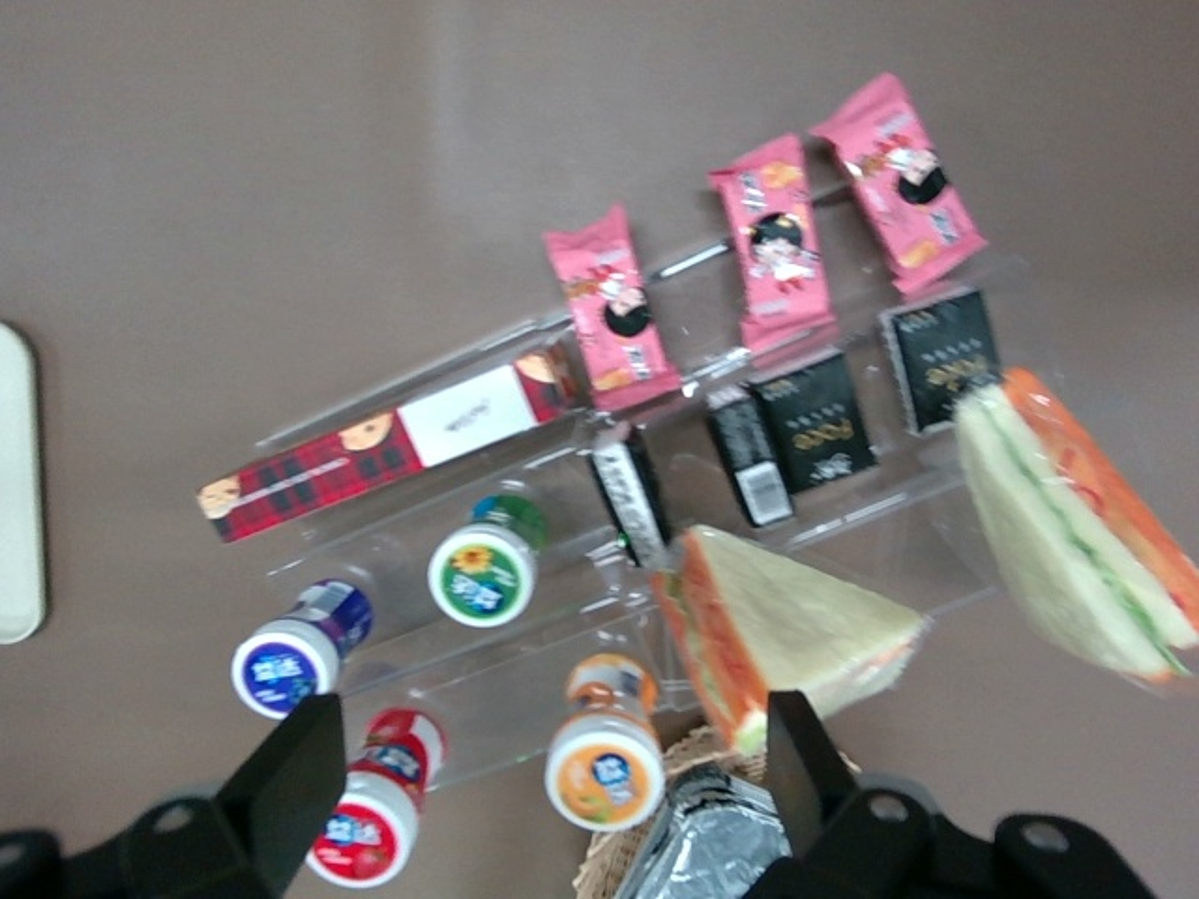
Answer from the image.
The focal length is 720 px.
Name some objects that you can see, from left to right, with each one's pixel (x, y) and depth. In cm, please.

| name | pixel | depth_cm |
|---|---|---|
| white-capped small bottle | [298, 654] | 40.3 |
| white-capped small bottle | [373, 830] | 35.1 |
| white-capped small bottle | [484, 574] | 38.9 |
| red plaid cookie box | [536, 388] | 42.5 |
| white-capped small bottle | [604, 768] | 33.8 |
| brown woven basket | [609, 856] | 55.5 |
| pink snack packet | [622, 351] | 46.5 |
| black small box | [622, 469] | 39.9 |
| silver foil package | [714, 834] | 52.0 |
| black small box | [737, 429] | 39.1 |
| pink snack packet | [765, 193] | 44.1 |
| black small box | [817, 431] | 41.4 |
| pink snack packet | [924, 227] | 44.0 |
| black small box | [943, 349] | 40.1 |

